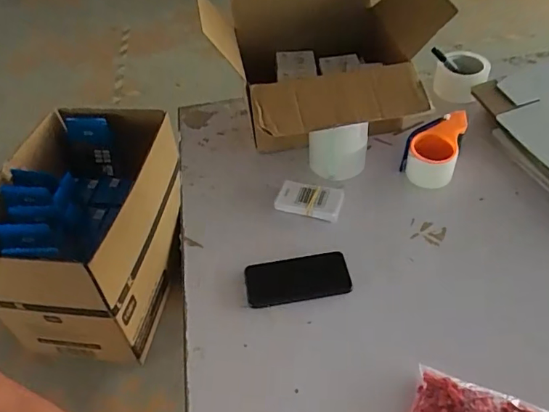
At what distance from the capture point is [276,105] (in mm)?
909

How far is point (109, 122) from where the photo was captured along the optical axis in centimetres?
169.2

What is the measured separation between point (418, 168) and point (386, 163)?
0.079m

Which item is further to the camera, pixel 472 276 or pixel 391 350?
pixel 472 276

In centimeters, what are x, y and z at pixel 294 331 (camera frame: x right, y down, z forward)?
(2.9, 18.3, 72.0)

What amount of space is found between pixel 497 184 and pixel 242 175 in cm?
47.5

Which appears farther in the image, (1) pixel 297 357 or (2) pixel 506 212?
(2) pixel 506 212

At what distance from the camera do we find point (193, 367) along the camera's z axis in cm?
69.4

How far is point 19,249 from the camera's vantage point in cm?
123.0

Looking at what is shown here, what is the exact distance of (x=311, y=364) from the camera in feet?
2.251

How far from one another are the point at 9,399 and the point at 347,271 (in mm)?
523

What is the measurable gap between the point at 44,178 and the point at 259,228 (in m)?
0.916

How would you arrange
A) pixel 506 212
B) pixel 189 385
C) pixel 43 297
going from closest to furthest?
pixel 189 385
pixel 506 212
pixel 43 297

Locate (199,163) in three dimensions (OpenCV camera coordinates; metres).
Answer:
(-0.153, -0.087, 1.014)

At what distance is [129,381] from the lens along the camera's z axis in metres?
1.501

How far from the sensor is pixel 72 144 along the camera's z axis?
1673 millimetres

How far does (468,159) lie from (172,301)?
3.396ft

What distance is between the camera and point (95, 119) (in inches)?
65.74

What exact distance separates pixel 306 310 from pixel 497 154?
0.514 metres

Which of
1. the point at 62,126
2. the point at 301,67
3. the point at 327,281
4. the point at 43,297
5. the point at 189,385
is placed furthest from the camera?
the point at 62,126

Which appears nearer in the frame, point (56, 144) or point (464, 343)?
point (464, 343)

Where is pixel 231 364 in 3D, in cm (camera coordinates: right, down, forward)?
(-6.0, 22.2, 69.5)

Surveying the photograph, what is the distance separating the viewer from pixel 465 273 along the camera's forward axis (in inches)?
30.90
